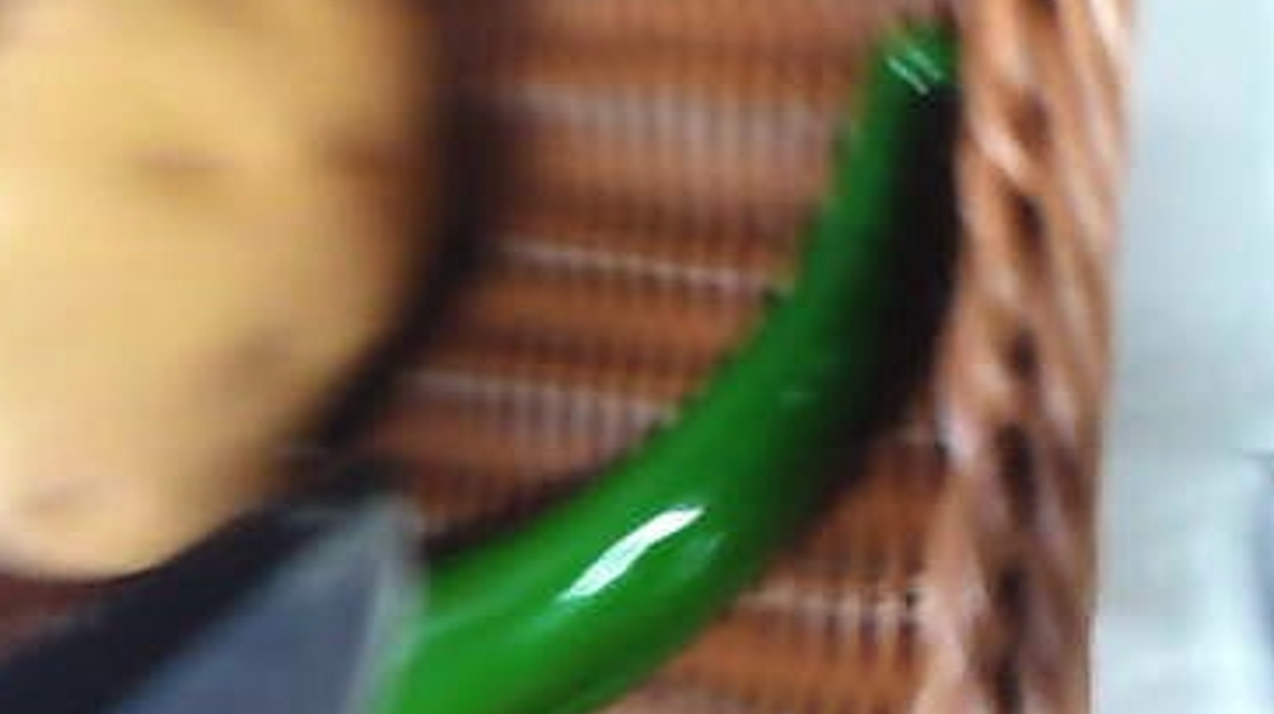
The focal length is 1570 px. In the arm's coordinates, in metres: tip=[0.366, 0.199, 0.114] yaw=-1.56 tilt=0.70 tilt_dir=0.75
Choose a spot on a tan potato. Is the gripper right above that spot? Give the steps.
Tan potato: at (127, 232)
Where the gripper would land: (835, 570)
Gap right in the image ≈ -0.099 m
Gap up in the image ≈ 0.031 m
Image right, in the arm's axes = (cos(yaw), sin(yaw)) = (cos(-1.56), sin(-1.56)) = (0.011, -1.000)
Image up, in the arm's axes = (-sin(yaw), cos(yaw)) = (1.000, 0.011)
Move = gap right × image right + gap up × image up = -0.099 × (0.011, -1.000) + 0.031 × (1.000, 0.011) = (0.030, 0.099) m
Goal = tip + move = (0.366, 0.199) + (0.030, 0.099) = (0.396, 0.298) m
Length of the move = √(0.030² + 0.099²) = 0.103 m
Lined up (within 0.02 m)? 0.103 ≥ 0.02, so no
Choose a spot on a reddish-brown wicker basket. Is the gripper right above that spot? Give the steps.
Reddish-brown wicker basket: at (1037, 54)
Where the gripper would land: (835, 570)
Gap right in the image ≈ 0.010 m
Gap up in the image ≈ 0.043 m
Image right, in the arm's axes = (cos(yaw), sin(yaw)) = (cos(-1.56), sin(-1.56)) = (0.011, -1.000)
Image up, in the arm's axes = (-sin(yaw), cos(yaw)) = (1.000, 0.011)
Move = gap right × image right + gap up × image up = 0.010 × (0.011, -1.000) + 0.043 × (1.000, 0.011) = (0.043, -0.010) m
Goal = tip + move = (0.366, 0.199) + (0.043, -0.010) = (0.409, 0.189) m
Length of the move = √(0.043² + (-0.010)²) = 0.044 m
Lined up (within 0.02 m)? 0.044 ≥ 0.02, so no
